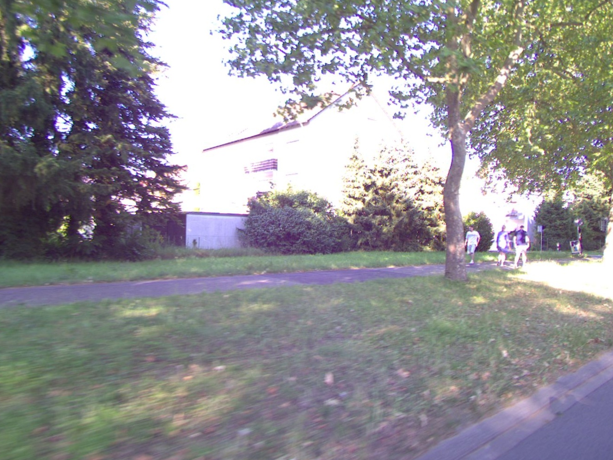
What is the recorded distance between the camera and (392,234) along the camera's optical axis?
35.4 m

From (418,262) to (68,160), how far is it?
44.3 feet

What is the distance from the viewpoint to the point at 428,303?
27.3 feet

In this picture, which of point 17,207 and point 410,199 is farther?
point 410,199

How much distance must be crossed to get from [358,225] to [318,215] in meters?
6.44

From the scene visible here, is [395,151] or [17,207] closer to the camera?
[17,207]

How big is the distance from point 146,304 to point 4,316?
6.11 ft

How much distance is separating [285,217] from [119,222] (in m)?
9.68

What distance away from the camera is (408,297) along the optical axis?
29.8 feet

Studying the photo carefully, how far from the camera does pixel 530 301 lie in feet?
31.8

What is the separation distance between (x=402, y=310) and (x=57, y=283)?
701cm

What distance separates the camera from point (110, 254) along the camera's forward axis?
20424 mm

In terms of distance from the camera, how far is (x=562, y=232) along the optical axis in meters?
57.0

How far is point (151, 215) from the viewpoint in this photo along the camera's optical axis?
67.6 feet

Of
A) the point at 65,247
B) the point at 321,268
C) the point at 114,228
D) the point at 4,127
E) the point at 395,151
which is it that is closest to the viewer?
the point at 321,268

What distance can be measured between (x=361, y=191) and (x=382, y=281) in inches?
928

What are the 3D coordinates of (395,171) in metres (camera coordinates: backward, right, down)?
(-37.13, 6.97, -4.48)

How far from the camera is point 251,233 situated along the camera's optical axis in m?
28.6

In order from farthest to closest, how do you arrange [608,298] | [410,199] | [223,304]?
1. [410,199]
2. [608,298]
3. [223,304]

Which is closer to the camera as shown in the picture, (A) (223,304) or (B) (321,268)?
(A) (223,304)

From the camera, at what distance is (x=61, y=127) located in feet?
59.3

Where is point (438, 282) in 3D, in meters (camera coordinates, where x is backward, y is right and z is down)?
(-11.52, 3.20, 1.25)

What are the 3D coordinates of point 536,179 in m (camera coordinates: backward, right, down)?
(-34.77, 16.54, -3.50)
